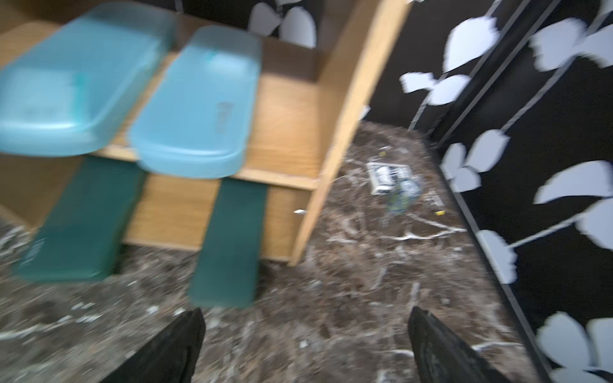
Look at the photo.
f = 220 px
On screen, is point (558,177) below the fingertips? no
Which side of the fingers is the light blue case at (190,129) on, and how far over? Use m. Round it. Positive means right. -0.08
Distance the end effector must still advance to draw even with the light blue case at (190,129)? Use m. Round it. 0.09
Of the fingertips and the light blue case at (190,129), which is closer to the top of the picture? the light blue case at (190,129)
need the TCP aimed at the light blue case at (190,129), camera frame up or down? up
